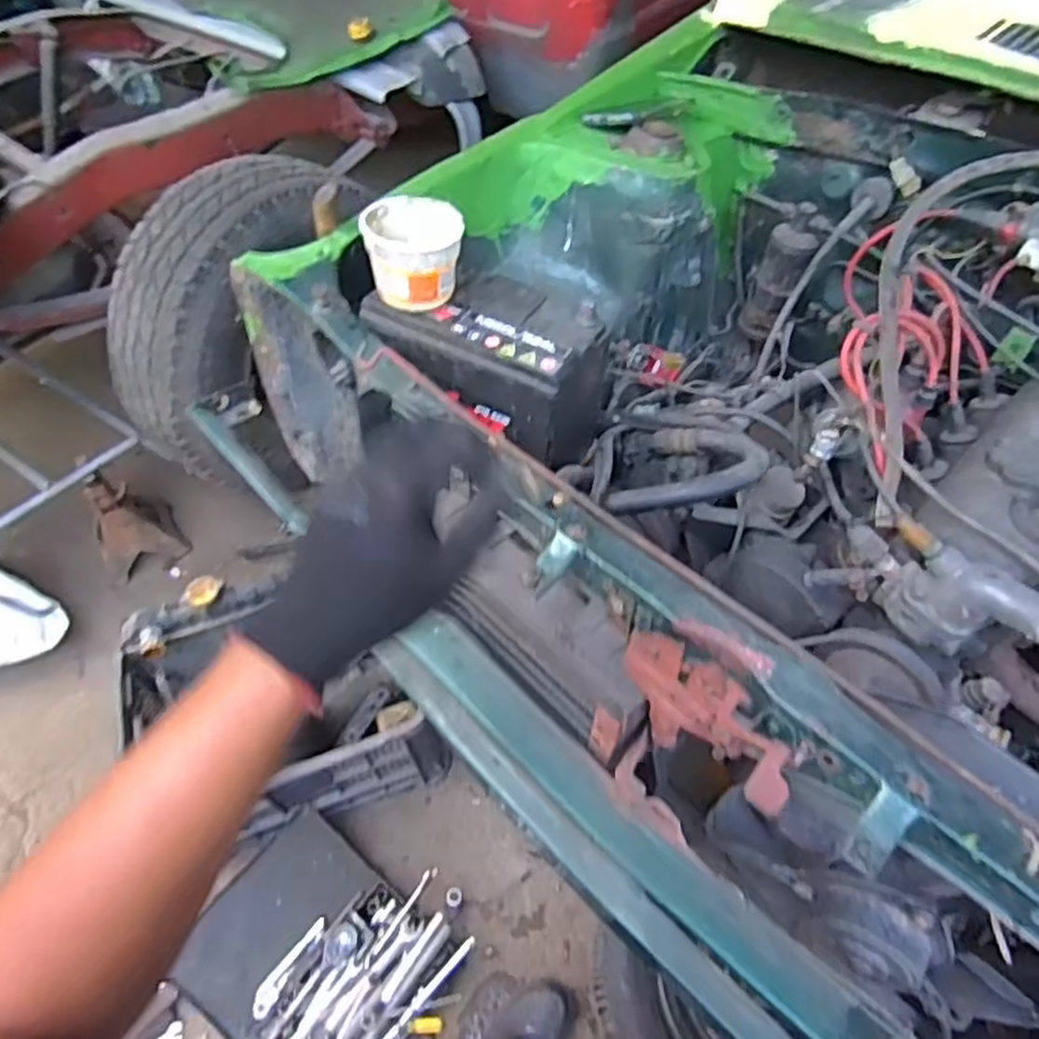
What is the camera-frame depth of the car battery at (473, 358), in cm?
81.8
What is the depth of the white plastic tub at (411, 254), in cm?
74.0
